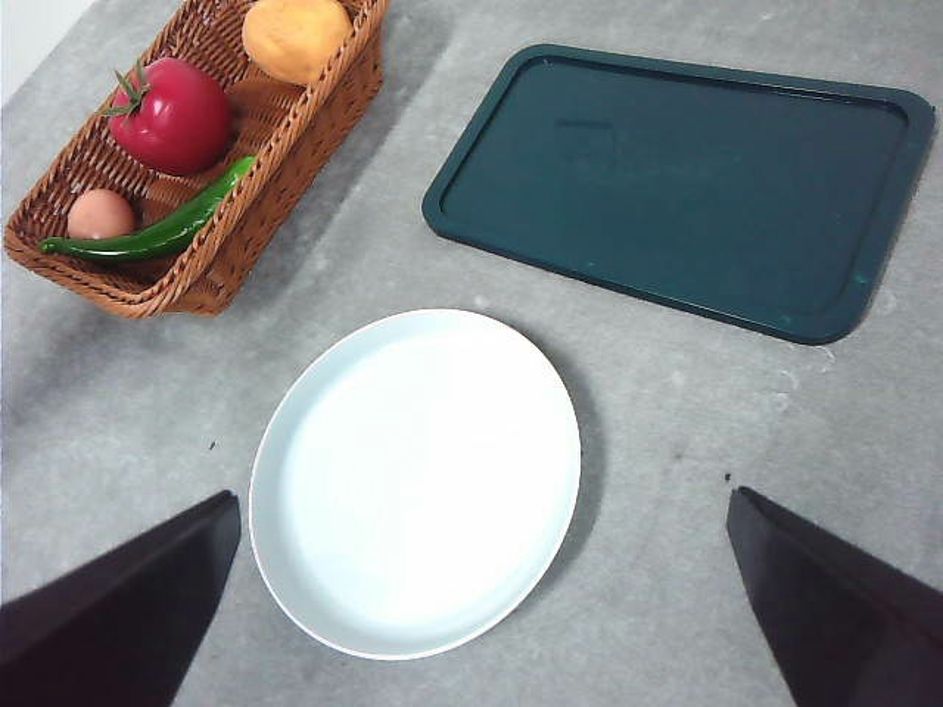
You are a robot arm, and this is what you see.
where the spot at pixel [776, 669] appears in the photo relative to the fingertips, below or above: below
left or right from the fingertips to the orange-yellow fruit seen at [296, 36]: left
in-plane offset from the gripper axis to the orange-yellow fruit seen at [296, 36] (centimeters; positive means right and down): -13, -11
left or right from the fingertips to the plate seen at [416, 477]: left
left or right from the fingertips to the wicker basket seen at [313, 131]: left
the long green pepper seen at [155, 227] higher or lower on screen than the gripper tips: higher
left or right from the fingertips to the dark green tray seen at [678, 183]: right
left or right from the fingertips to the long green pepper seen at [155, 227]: left
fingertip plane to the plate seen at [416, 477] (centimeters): 20
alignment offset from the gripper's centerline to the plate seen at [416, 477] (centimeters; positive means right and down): -4, 12
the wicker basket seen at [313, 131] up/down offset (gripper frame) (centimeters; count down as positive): -5
